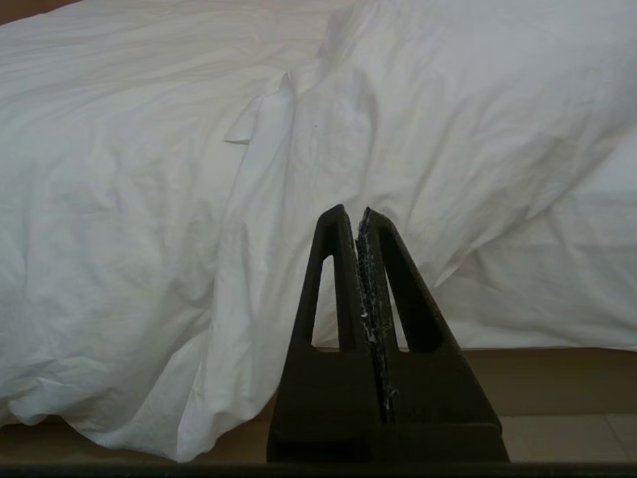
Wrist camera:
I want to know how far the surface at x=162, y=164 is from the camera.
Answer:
48.5 cm, roughly.
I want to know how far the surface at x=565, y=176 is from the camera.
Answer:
43.2 cm, roughly.
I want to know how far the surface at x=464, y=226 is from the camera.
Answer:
41.1 cm, roughly.
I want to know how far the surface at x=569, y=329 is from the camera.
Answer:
54.1 cm, roughly.
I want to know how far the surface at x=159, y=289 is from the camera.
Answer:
46.6 cm, roughly.
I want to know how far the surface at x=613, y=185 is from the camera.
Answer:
46.6 cm, roughly.
